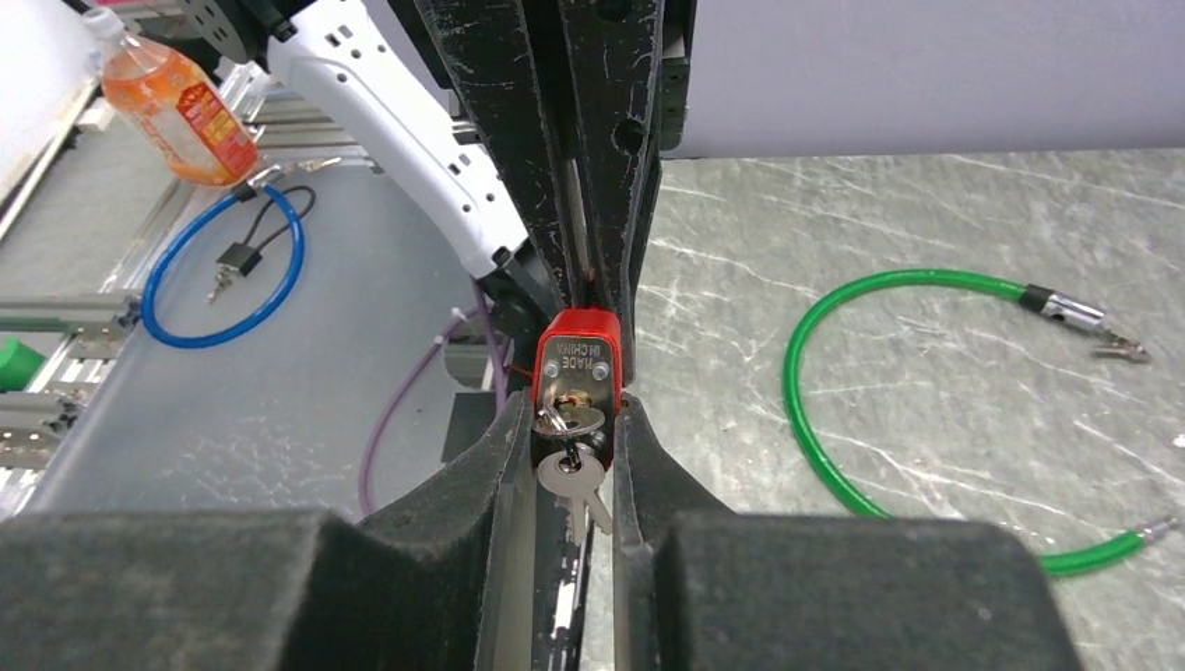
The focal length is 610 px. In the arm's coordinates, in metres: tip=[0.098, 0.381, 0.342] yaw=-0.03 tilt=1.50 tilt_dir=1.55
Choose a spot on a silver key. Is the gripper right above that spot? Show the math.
Silver key: at (573, 482)
Where the gripper would land: (580, 408)
Error right in the picture ~ 0.002 m
Error up in the picture ~ -0.024 m
Picture right, in the arm's axes = (cos(yaw), sin(yaw)) = (cos(-0.03), sin(-0.03)) = (1.000, -0.030)
Picture up, in the arm's axes = (-sin(yaw), cos(yaw)) = (0.030, 1.000)
Move = error right * picture right + error up * picture up = 0.002 * (1.000, -0.030) + (-0.024) * (0.030, 1.000) = (0.001, -0.024) m
Goal = tip + move = (0.098, 0.381) + (0.001, -0.024) = (0.099, 0.357) m
Distance to move = sqrt(0.001**2 + (-0.024)**2) = 0.024 m
Lined up (within 0.02 m)? 0.024 >= 0.02, so no
